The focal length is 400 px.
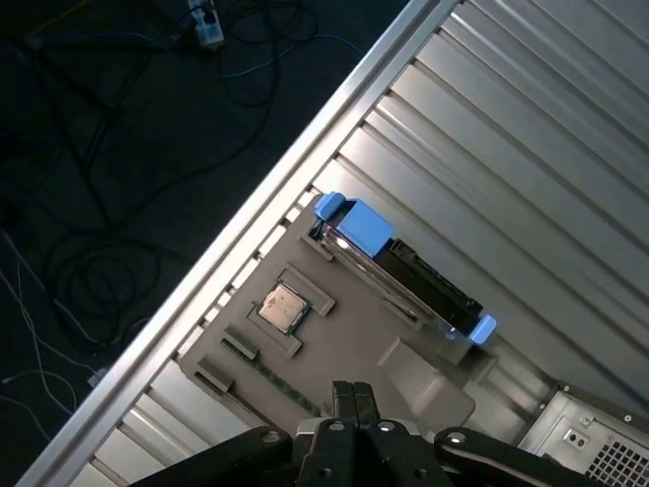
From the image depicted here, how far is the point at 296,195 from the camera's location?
37.7 cm

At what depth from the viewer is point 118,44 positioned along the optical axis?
107.7 centimetres

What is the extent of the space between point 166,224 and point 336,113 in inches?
37.29

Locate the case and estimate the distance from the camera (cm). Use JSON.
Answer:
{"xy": [598, 446], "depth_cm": 31.4}

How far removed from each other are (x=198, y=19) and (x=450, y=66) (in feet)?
3.543

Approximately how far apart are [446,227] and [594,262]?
14.9 cm

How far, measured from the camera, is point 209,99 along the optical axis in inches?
47.69

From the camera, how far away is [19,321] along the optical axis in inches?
46.87

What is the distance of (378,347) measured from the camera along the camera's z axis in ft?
1.200

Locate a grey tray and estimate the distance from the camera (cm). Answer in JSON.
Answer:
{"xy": [335, 350], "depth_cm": 36.4}

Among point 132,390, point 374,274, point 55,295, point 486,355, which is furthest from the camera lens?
point 55,295

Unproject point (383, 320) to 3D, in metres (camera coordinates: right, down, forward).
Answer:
(0.054, 0.065, 0.366)

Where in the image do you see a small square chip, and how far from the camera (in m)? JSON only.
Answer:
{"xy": [283, 305], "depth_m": 0.353}

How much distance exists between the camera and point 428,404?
0.229m

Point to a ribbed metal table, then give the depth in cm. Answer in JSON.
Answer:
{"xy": [527, 132], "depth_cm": 38.6}

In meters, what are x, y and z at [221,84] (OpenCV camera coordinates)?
(-0.313, -0.498, 1.215)

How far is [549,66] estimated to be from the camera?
0.390m

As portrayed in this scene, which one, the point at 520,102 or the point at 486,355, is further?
the point at 520,102

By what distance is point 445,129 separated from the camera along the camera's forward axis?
1.259 feet

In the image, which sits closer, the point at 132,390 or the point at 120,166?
the point at 132,390

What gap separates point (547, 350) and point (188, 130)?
3.707 feet
